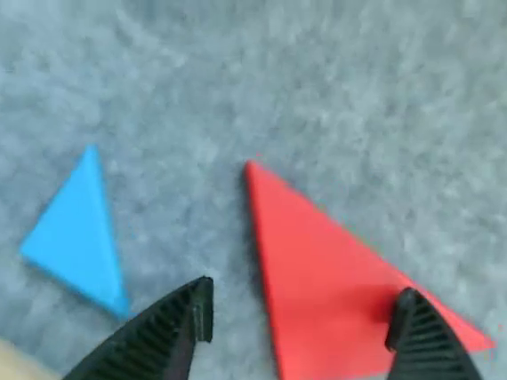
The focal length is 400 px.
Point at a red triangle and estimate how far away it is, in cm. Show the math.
Position in the image: (331, 290)
Endpoints: (279, 373), (372, 251)
Span in the image = √((372 - 279)² + (373 - 251)²) = 153 px
True span ≈ 4.4 cm
Depth = focal length × true span / span in the image = 400 × 4.4 / 153 = 11.5 cm
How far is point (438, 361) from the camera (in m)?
0.087
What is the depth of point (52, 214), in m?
0.108
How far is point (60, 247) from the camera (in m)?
0.108
